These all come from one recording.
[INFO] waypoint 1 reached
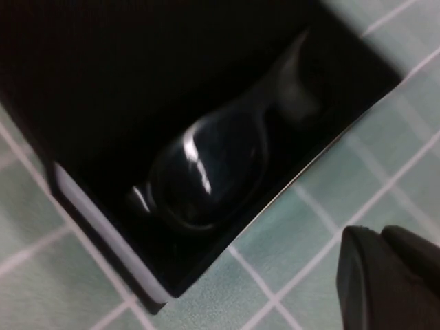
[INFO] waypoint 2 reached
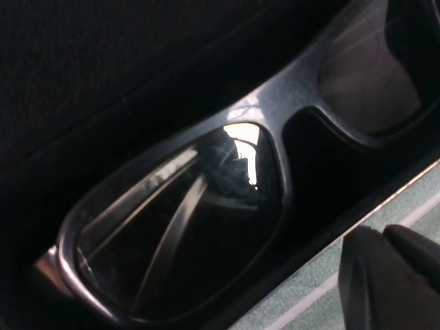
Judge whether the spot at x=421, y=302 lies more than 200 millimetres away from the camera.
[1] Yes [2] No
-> 2
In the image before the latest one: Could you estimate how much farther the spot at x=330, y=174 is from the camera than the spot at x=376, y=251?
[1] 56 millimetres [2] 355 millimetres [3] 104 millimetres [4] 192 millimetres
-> 3
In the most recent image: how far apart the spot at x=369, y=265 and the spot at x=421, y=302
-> 16 millimetres
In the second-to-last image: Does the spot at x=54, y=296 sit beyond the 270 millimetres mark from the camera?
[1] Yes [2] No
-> 2
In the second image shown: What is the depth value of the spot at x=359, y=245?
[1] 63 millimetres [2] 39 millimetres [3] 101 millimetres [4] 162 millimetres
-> 3
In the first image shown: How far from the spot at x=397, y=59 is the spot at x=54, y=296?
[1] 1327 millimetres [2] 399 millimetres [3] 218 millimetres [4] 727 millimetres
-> 3
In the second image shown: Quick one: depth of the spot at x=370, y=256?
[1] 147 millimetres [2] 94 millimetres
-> 2
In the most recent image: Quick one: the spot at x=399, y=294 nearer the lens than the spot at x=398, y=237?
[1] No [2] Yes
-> 2
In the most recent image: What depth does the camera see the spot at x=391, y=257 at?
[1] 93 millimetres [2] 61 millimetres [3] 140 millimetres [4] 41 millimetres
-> 1
